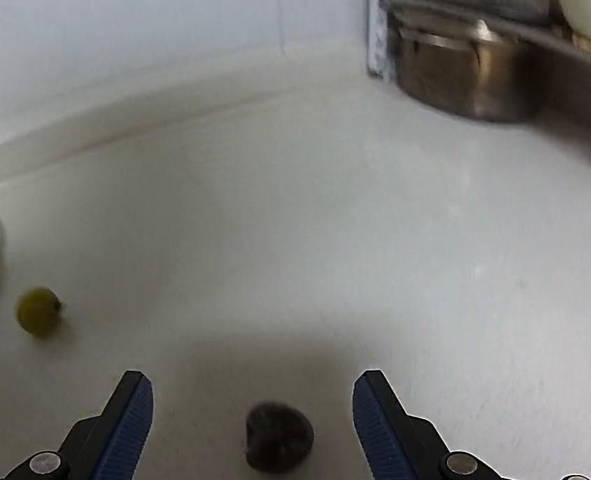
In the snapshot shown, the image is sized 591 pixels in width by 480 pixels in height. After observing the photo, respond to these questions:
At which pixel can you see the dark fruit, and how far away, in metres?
[278,438], 0.154 metres

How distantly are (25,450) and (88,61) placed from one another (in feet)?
1.199

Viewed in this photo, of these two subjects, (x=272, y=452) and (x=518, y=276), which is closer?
(x=272, y=452)

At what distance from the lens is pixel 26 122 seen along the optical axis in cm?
36.4

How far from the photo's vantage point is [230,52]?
0.458 metres

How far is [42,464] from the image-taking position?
63 millimetres

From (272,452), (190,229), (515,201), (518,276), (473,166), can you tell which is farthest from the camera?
(473,166)

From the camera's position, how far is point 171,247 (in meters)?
0.283

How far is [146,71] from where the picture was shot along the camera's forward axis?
41.7cm

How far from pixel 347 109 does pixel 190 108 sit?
0.571ft

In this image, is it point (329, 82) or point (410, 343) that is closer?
point (410, 343)

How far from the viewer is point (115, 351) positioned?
0.699 feet

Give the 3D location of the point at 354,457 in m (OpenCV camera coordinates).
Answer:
(0.027, 0.094, 0.170)

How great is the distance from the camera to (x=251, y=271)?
26.3cm

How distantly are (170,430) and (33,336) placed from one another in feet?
0.366

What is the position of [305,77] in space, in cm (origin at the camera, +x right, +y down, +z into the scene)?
(1.5, -20.2, 51.0)

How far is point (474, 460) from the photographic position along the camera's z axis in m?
0.073

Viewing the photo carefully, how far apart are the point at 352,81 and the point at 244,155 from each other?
24.3 cm
